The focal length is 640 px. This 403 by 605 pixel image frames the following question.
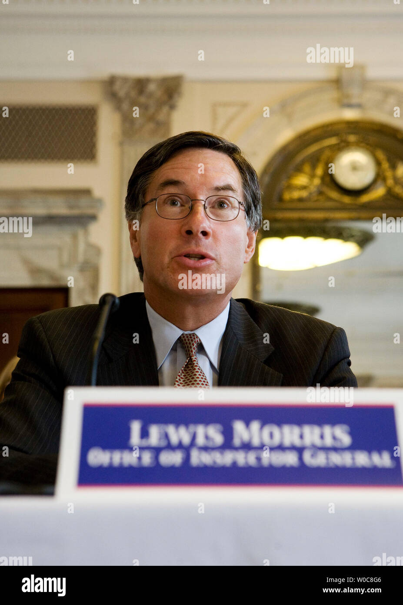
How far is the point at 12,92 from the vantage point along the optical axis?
5.75 metres

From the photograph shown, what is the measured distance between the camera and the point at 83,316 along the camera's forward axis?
5.51ft

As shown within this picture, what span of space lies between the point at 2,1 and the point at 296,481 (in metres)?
5.73

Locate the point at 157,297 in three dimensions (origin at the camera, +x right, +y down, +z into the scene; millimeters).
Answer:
(-117, -13, 1691)

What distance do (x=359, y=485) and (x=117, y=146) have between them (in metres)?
5.26

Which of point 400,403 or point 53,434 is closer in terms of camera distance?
point 400,403

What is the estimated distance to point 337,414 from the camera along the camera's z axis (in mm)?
804

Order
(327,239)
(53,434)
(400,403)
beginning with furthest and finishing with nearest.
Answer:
1. (327,239)
2. (53,434)
3. (400,403)

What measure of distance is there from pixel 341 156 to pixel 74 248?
2496mm

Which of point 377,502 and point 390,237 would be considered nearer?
point 377,502

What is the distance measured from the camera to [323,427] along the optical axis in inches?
31.3

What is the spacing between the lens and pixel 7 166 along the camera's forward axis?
568 centimetres

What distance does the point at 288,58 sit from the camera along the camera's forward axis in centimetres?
566

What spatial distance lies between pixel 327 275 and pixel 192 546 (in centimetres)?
491

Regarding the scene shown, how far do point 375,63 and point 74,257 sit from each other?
3.16 meters

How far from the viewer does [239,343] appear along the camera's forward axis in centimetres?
161

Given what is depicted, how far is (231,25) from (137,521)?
221 inches

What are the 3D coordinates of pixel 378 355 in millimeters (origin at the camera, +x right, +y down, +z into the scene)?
(1494, 451, 5379)

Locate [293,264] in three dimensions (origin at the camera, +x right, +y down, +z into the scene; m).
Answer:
(0.79, -0.32, 5.42)

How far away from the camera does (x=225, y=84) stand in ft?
18.7

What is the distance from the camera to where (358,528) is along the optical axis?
2.21ft

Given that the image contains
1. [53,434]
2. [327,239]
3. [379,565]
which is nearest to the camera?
[379,565]
